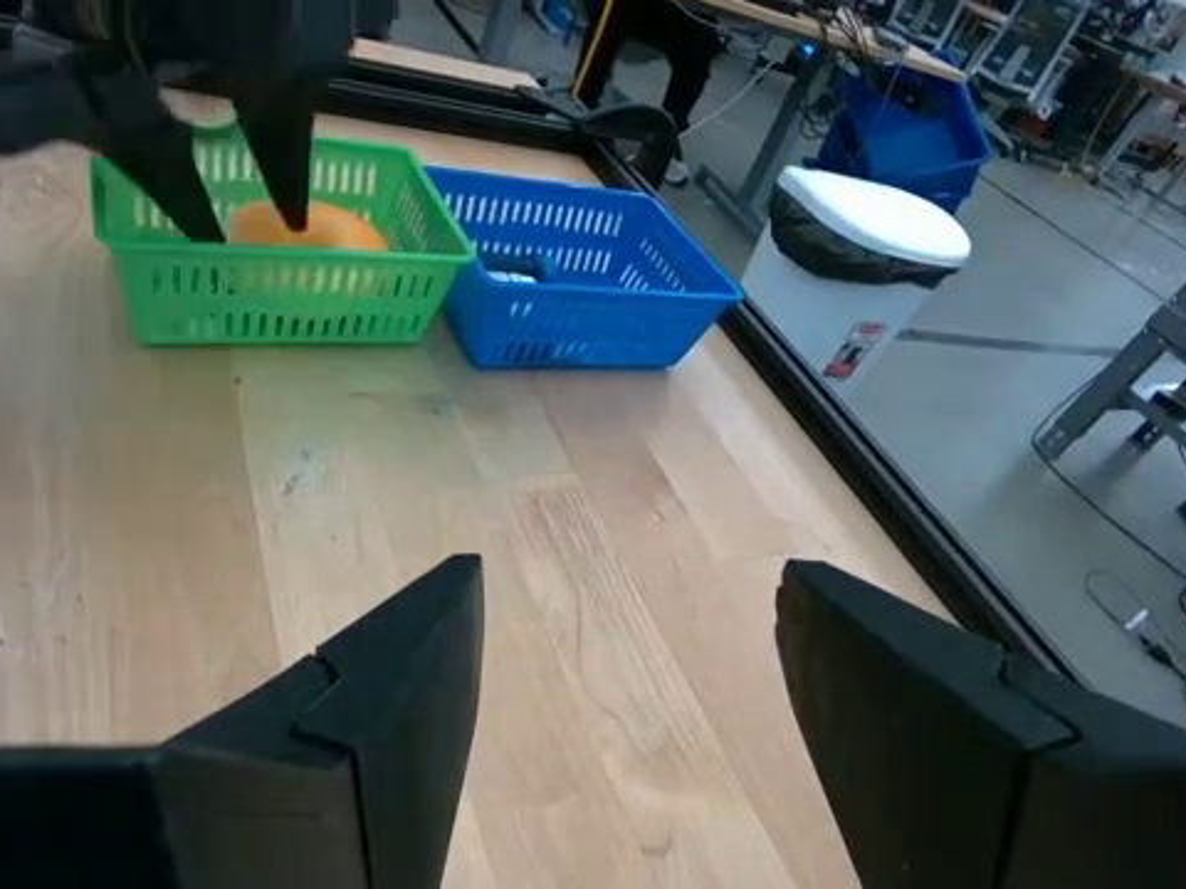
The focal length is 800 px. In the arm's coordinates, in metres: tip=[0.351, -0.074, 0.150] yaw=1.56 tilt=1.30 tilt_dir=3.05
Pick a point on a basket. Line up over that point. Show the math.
Basket: at (275, 282)
Where the gripper would land: below the picture
Error right in the picture ≈ -0.106 m
Error up in the picture ≈ 0.235 m
Picture right, in the arm's axes = (cos(yaw), sin(yaw)) = (cos(1.56), sin(1.56)) = (0.011, 1.000)
Picture up, in the arm's axes = (-sin(yaw), cos(yaw)) = (-1.000, 0.011)
Move = error right * picture right + error up * picture up = -0.106 * (0.011, 1.000) + 0.235 * (-1.000, 0.011) = (-0.236, -0.103) m
Target = tip + move = (0.351, -0.074) + (-0.236, -0.103) = (0.115, -0.177) m
Length of the move = sqrt((-0.236)^2 + (-0.103)^2) = 0.257 m
Already lined up (within 0.02 m)? 0.257 >= 0.02, so no
